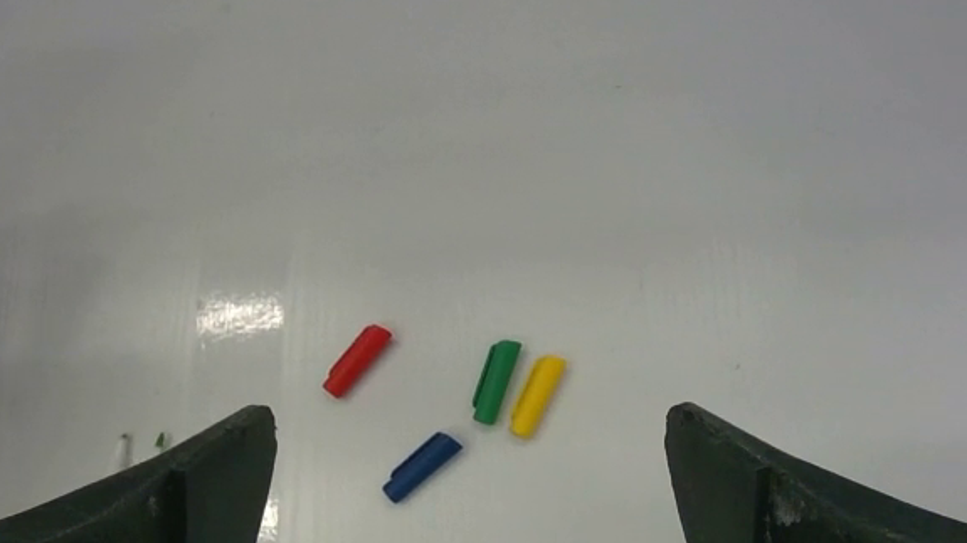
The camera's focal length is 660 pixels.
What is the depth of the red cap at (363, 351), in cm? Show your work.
Actual span ≈ 4.2 cm
Opposite edges: (328, 393), (384, 328)
Span in the image = √((384 − 328)² + (393 − 328)²) = 86 px
Distance = focal length × actual span ÷ span in the image = 660 × 4.2 ÷ 86 = 32.2 cm
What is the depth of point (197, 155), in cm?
36.8
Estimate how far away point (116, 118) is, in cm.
37.8
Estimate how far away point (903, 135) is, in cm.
33.8
